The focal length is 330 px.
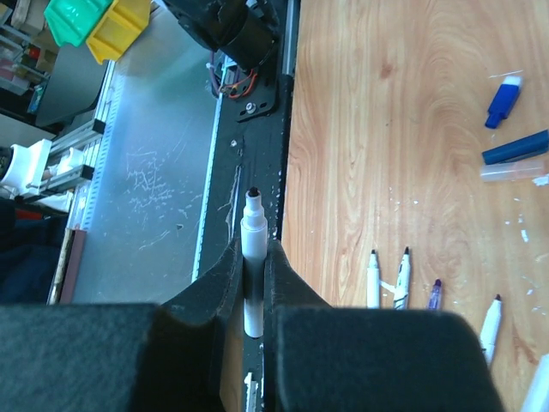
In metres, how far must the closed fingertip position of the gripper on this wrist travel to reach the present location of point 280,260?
0.04

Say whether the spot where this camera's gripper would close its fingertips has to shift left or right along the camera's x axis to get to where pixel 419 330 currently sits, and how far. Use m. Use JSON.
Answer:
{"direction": "right", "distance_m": 0.021}

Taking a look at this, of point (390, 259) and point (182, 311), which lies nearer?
point (182, 311)

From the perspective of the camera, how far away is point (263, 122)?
425mm

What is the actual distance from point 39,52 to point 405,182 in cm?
470.1

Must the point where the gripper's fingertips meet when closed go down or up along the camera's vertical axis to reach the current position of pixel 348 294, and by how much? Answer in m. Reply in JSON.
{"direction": "down", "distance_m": 0.061}

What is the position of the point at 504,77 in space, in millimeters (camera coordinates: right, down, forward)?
(188, -102, 266)

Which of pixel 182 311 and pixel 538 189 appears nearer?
pixel 182 311

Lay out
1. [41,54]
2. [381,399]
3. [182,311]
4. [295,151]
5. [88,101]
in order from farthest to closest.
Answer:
[41,54], [88,101], [295,151], [182,311], [381,399]

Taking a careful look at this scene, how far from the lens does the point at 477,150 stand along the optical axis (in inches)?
10.38

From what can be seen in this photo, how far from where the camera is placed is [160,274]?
470 mm

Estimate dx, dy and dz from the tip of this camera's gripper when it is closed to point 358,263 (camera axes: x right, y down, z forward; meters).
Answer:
(0.084, 0.034, 0.150)

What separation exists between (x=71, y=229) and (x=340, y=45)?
568 mm

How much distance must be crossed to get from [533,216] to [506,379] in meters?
0.11

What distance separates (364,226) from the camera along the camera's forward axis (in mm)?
305

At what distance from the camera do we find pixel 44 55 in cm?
376.7

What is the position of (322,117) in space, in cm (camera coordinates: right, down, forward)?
(5.6, -9.6, 37.1)

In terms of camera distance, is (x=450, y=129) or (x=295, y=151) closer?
(x=450, y=129)

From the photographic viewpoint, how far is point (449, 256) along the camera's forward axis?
0.837 feet

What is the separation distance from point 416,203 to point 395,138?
0.07 meters

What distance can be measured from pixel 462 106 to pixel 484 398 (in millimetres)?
305

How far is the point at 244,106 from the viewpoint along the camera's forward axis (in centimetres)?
44.9

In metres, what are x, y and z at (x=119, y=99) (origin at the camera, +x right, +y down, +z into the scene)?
(-0.342, -0.235, 0.745)

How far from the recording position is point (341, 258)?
310 mm

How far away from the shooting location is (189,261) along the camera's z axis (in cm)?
44.1

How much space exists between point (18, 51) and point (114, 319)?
15.837ft

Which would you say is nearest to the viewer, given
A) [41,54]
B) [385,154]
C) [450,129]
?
[450,129]
